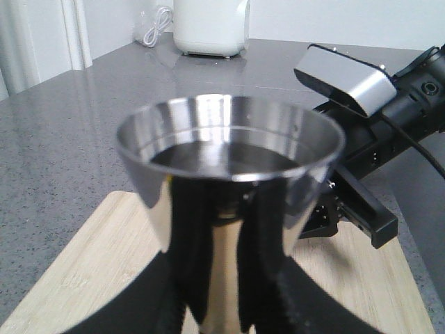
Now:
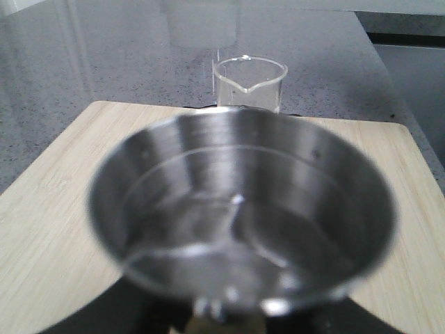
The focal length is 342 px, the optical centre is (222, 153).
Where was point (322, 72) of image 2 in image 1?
hidden
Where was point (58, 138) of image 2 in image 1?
[79, 232]
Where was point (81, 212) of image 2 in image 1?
hidden
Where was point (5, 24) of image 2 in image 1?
[29, 97]
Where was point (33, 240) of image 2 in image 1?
out of view
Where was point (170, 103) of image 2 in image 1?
hidden
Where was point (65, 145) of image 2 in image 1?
[85, 239]
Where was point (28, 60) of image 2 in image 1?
[50, 138]
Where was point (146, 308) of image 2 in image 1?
on the gripper
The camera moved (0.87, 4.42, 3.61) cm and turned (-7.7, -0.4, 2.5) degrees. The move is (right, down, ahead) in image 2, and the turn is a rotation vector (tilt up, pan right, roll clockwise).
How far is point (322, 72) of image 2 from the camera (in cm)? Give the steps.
Match in image 1: hidden, so can't triangulate
Estimated depth ≈ 42.9 cm
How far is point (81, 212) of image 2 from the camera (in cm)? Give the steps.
Match in image 1: hidden, so can't triangulate
Estimated depth ≈ 20.6 cm
